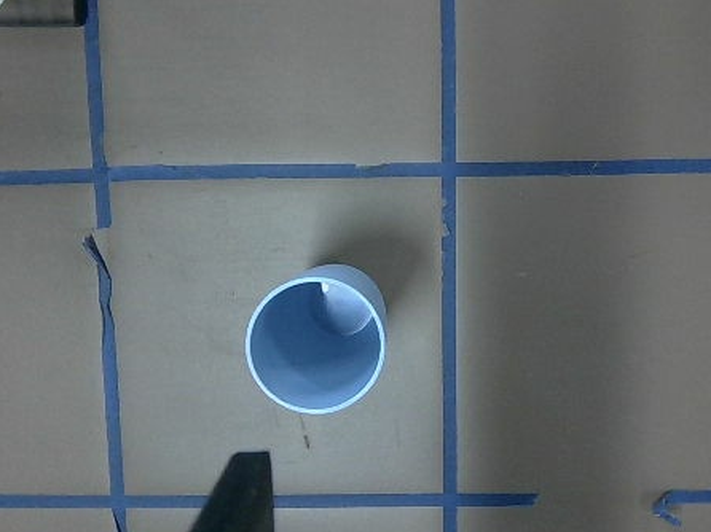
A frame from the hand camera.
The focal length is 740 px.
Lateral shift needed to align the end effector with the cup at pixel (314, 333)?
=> It comes to 0.096 meters left.
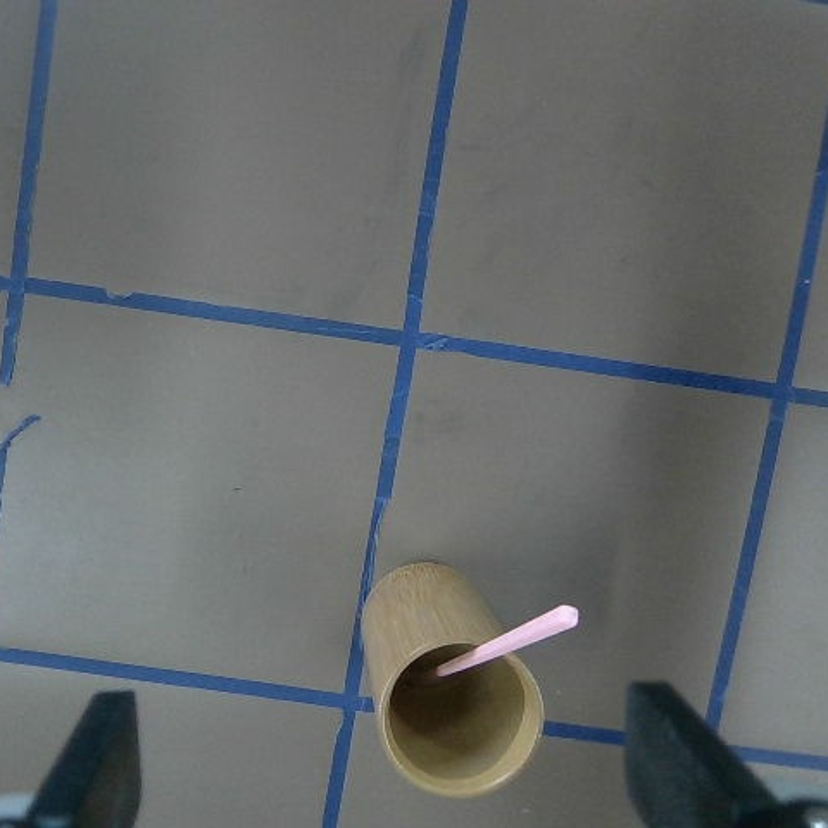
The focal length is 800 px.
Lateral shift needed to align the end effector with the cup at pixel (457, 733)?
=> It comes to 0.064 meters right.
